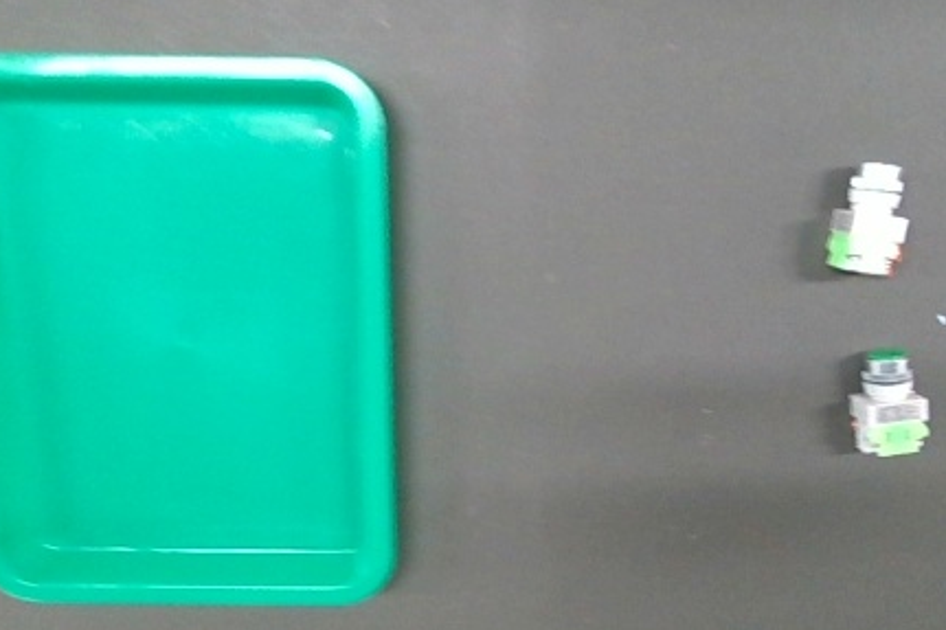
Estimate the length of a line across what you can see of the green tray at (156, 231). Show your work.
True size ≈ 33.3 cm
Edge pixels: (145, 57), (159, 601)
Size in pixels = √((159 - 145)² + (601 - 57)²) = 544 px
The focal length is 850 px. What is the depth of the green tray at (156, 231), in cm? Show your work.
Distance = focal length · true size / size in pixels = 850 · 33.3 / 544 = 52.0 cm
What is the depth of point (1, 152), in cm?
50.4
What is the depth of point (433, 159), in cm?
50.9
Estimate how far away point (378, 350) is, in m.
0.51
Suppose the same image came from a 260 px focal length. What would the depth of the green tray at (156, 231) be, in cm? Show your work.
Distance = focal length · true size / size in pixels = 260 · 33.3 / 544 = 15.9 cm
